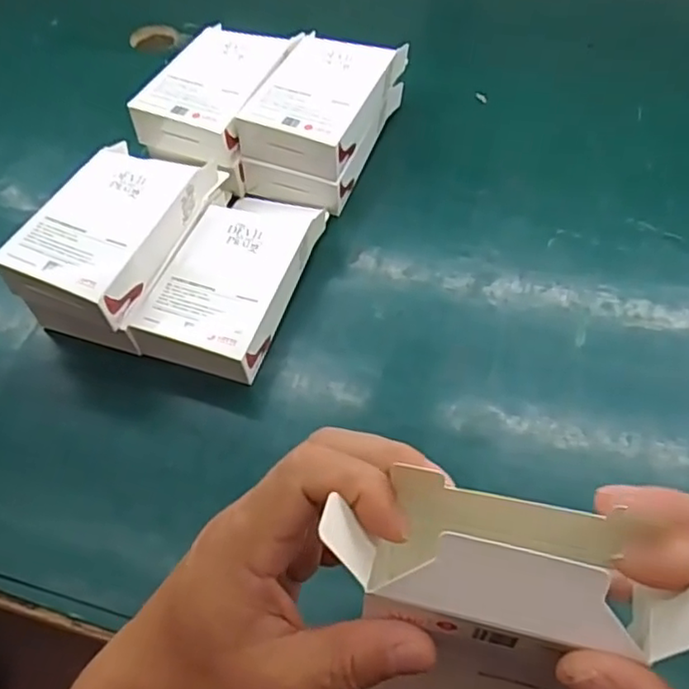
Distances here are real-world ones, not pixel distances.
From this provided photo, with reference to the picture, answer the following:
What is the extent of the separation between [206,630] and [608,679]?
0.439ft

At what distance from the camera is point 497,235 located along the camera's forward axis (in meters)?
0.571

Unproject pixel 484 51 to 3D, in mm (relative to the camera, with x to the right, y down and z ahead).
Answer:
(178, -372, 815)

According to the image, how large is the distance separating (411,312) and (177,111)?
0.892 feet

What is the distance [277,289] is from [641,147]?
0.388m

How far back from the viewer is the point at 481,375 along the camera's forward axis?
489mm

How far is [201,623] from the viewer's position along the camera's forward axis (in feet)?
0.746

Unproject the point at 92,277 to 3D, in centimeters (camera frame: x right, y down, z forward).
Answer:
(-17.9, -4.7, 45.6)

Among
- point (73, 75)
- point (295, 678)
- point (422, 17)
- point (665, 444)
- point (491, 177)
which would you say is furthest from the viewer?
point (422, 17)

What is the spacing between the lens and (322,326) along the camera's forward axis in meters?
0.526

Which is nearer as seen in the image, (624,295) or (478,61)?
(624,295)

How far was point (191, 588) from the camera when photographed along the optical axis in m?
0.233

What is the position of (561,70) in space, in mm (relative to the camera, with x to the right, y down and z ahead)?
(268, -338, 792)

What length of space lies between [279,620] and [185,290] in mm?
316

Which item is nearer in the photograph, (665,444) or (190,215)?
(665,444)

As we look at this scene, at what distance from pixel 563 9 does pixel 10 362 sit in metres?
0.745

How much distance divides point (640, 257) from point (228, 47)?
1.380 ft

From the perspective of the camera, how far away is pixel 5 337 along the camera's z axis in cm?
53.3

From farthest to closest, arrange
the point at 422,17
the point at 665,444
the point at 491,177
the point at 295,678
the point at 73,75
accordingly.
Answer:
the point at 422,17 > the point at 73,75 > the point at 491,177 > the point at 665,444 > the point at 295,678

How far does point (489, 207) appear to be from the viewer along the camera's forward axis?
0.588 m

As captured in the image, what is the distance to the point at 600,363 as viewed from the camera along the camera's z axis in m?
0.494

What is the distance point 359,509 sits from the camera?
8.88 inches
